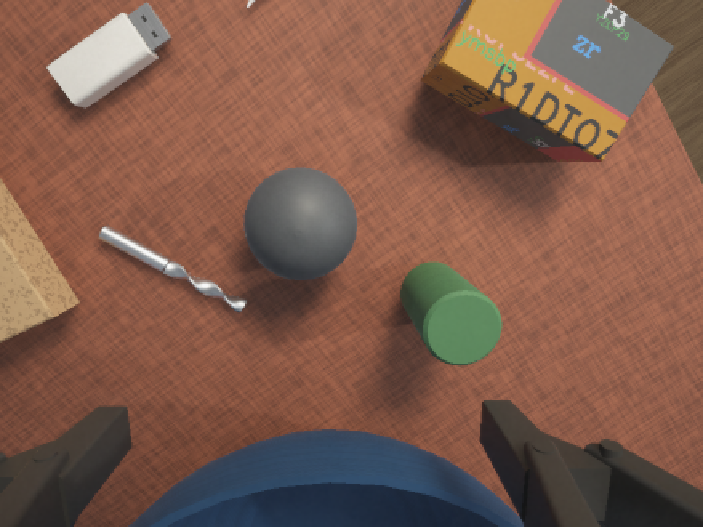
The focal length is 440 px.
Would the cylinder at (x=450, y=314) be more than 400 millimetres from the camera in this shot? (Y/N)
N
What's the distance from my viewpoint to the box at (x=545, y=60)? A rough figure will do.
15 centimetres
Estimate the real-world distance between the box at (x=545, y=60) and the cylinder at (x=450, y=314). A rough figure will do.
9 centimetres
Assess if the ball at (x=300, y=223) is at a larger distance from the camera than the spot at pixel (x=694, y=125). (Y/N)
N
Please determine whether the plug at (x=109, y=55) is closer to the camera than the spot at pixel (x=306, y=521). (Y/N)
Y
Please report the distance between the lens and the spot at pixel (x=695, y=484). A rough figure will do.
23 centimetres
